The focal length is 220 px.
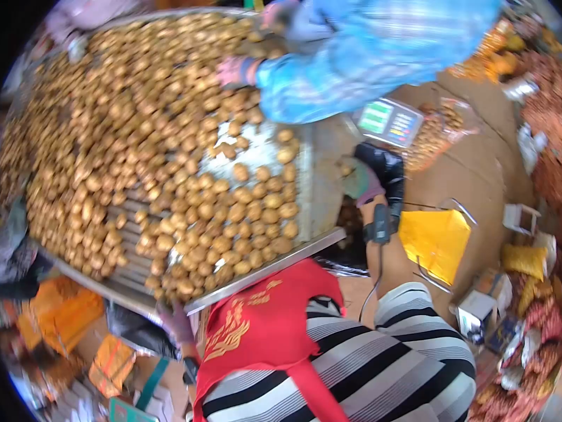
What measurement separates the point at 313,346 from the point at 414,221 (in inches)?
38.49

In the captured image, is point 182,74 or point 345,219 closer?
point 182,74

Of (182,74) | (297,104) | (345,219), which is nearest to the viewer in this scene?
(297,104)

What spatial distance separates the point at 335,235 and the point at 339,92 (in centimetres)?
34.8

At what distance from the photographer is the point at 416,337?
16.7 centimetres

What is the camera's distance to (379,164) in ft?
2.388

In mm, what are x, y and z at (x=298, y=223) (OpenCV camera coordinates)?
(45, 33, 552)

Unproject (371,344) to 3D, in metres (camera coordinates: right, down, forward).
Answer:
(0.094, 0.141, 0.184)

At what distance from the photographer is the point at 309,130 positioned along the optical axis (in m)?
0.549

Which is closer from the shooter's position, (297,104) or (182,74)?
(297,104)

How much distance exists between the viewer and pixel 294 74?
321 mm

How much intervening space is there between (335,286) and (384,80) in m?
0.437

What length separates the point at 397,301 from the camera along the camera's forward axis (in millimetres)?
259

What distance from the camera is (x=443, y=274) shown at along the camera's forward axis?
71.8 centimetres

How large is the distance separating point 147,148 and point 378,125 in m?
0.689

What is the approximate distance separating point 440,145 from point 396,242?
83.6 centimetres

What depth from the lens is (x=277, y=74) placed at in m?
0.345

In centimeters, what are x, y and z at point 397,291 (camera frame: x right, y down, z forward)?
(17.2, 11.9, 27.3)

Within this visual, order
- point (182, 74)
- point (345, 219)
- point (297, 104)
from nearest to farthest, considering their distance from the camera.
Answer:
1. point (297, 104)
2. point (182, 74)
3. point (345, 219)

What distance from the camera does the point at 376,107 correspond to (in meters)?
0.564

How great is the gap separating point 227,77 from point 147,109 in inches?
9.39

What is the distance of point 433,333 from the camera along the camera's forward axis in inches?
6.36
